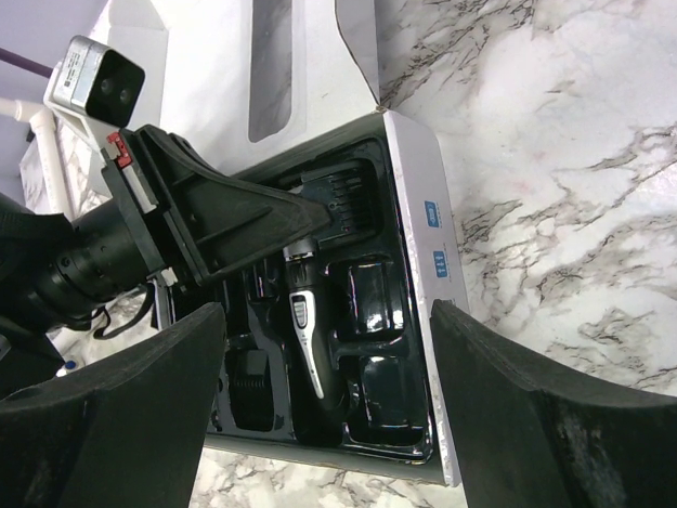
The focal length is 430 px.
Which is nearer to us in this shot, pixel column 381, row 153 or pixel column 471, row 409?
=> Pixel column 471, row 409
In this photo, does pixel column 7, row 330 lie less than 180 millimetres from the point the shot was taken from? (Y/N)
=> N
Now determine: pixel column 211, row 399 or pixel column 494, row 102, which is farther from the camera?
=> Pixel column 494, row 102
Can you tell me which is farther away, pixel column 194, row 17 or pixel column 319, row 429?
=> Pixel column 194, row 17
